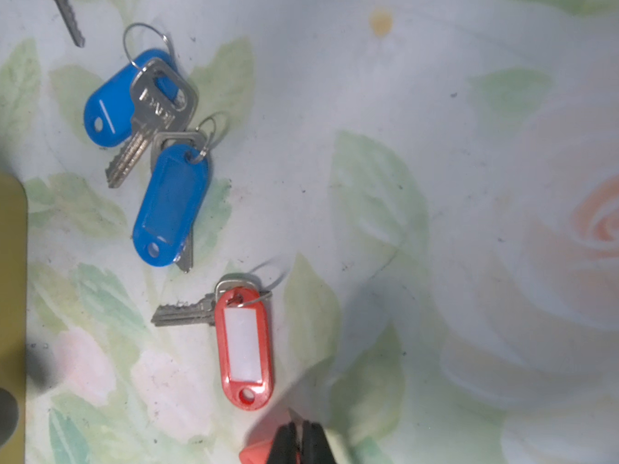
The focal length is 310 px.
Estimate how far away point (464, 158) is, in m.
0.101
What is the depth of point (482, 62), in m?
0.097
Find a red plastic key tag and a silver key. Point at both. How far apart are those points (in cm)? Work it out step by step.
Red plastic key tag: at (239, 310), depth ≈ 12.4 cm
Silver key: at (160, 115), depth ≈ 12.3 cm
Difference across the image ≈ 7.9 cm
Depth difference = 12.4 - 12.3 = 0.1 cm
Straight-line distance = sqrt(difference across the image^2 + depth difference^2) = sqrt(7.9^2 + 0.1^2) = 7.9 cm
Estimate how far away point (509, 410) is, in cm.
10.7
